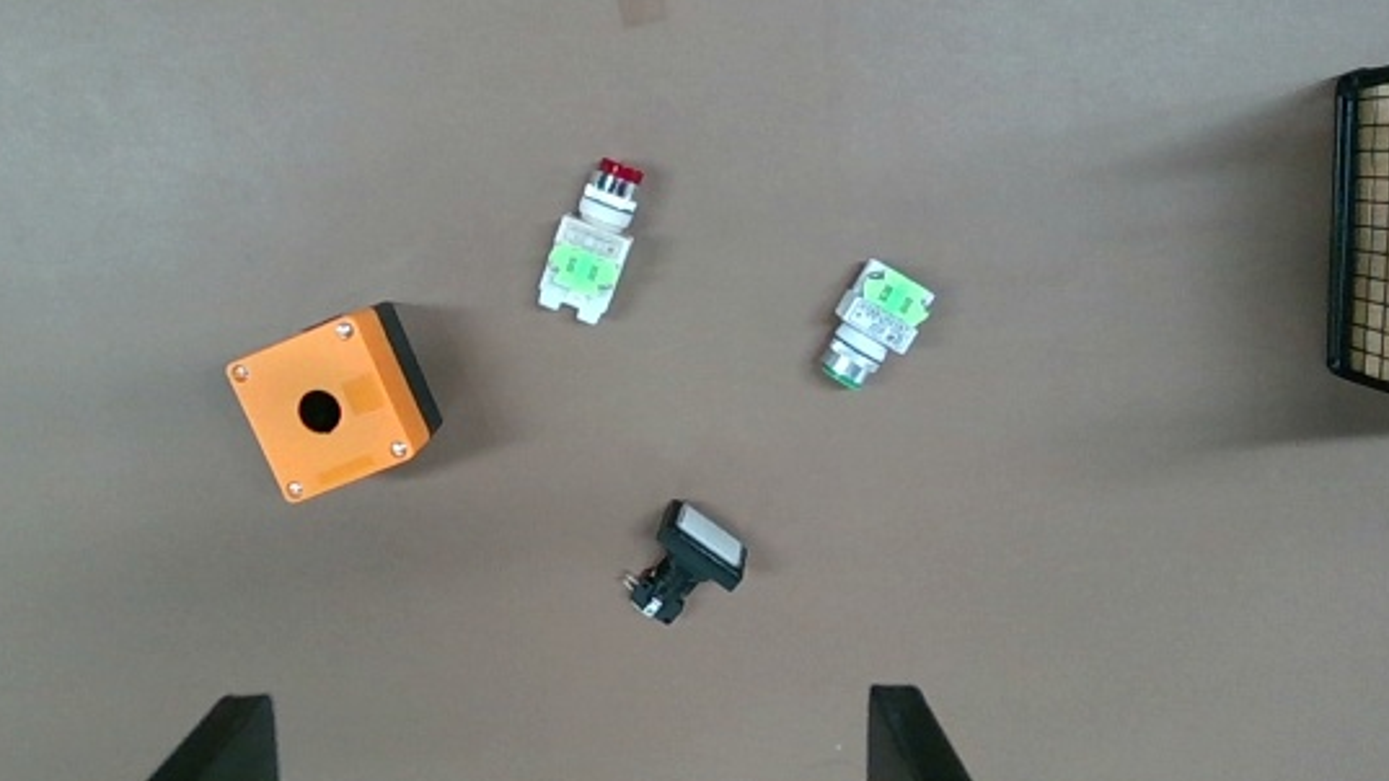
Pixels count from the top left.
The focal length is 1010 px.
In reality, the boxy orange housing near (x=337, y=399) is 8.9 cm wide.
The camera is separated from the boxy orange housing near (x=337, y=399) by 48.9 cm.
